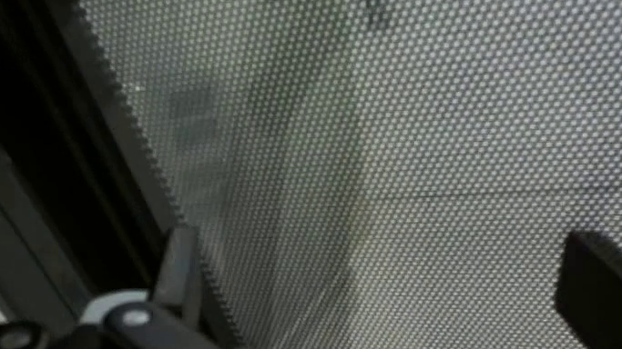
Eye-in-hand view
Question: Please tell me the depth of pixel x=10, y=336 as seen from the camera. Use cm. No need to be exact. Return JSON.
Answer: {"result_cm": 10}

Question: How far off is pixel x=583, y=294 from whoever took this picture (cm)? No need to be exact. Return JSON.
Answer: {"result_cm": 15}

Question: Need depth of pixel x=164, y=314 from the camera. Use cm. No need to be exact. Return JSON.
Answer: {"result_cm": 11}

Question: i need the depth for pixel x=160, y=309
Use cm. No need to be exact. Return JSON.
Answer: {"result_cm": 12}

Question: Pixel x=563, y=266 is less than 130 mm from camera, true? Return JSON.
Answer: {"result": false}

